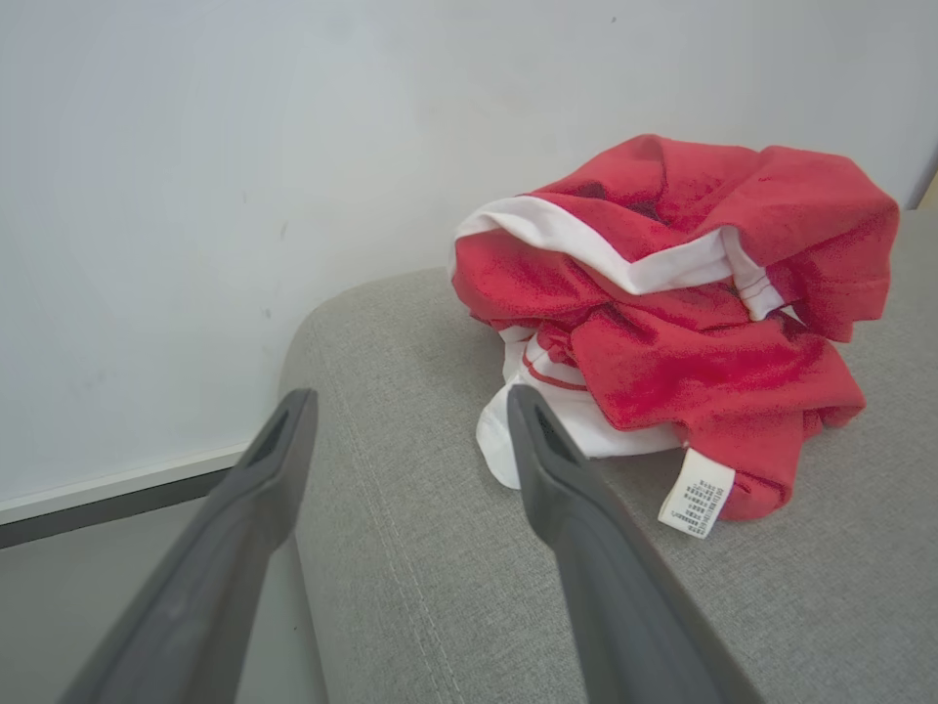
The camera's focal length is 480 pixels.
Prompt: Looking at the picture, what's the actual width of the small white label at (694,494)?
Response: 19 mm

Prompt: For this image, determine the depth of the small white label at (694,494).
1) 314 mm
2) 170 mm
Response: 2) 170 mm

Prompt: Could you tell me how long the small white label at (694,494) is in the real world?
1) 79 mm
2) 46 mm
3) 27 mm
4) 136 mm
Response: 3) 27 mm

